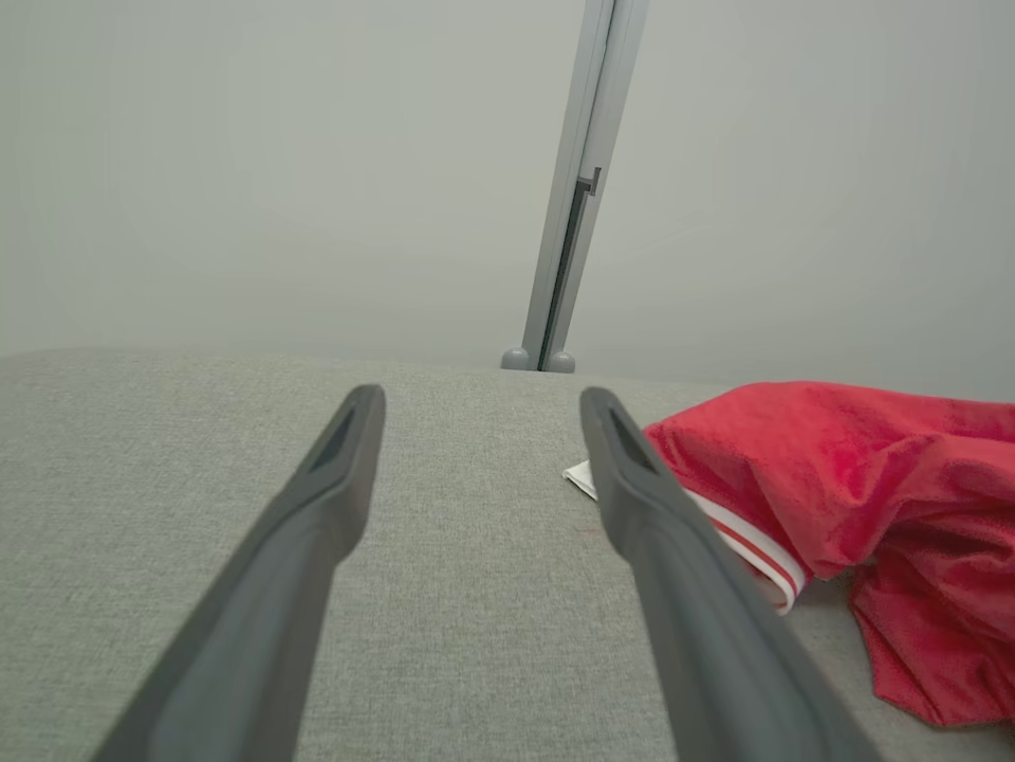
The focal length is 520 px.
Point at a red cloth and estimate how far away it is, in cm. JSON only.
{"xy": [1003, 501], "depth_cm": 18.2}
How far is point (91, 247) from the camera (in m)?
0.664
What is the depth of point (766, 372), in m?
0.808
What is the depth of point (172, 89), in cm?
58.5
